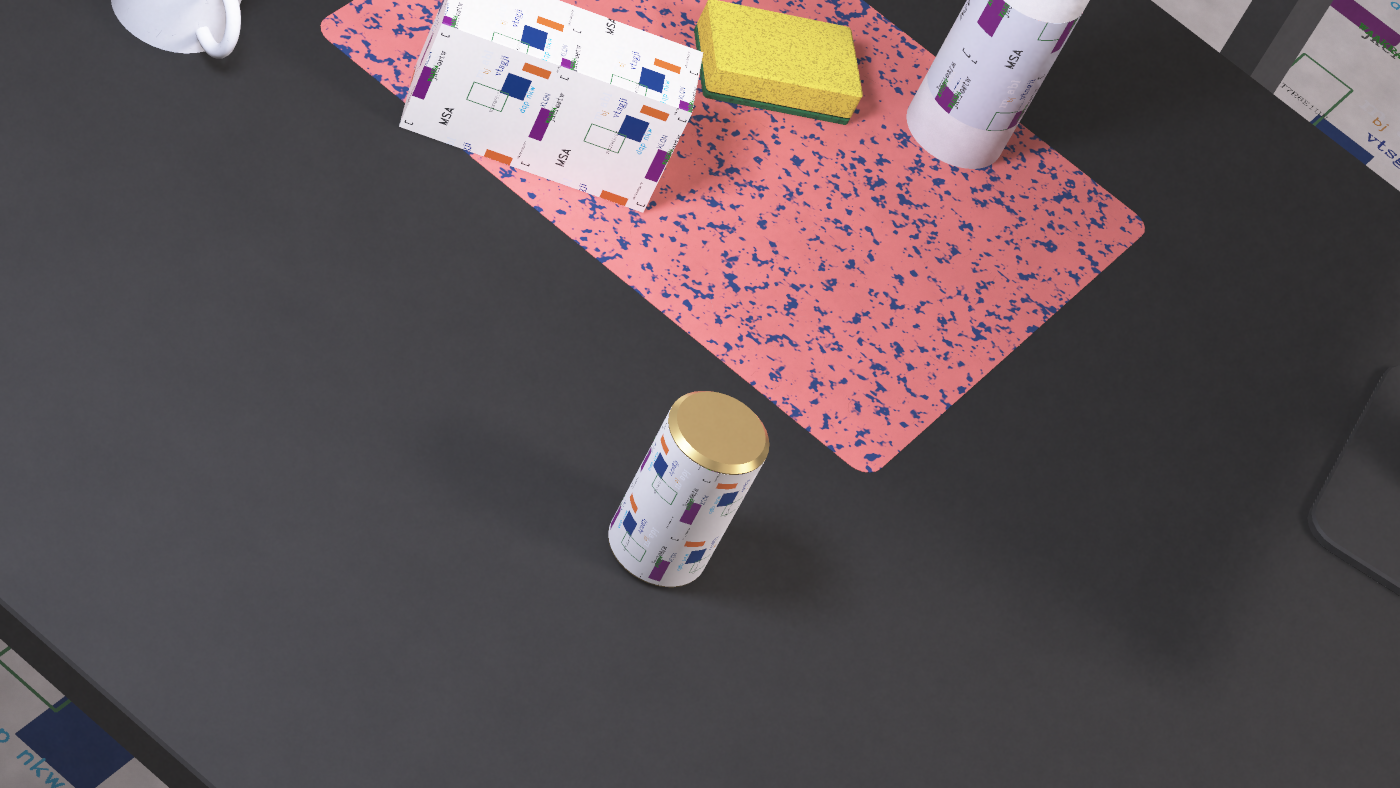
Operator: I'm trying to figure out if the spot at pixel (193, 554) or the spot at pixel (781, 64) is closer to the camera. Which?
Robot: the spot at pixel (193, 554)
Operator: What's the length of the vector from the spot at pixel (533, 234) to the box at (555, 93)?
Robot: 0.10 meters
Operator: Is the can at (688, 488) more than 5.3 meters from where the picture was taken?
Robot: nope
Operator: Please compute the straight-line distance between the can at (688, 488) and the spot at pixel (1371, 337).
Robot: 0.70 meters
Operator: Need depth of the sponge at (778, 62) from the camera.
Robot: 2.73 meters
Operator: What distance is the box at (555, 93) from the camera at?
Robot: 2.55 meters
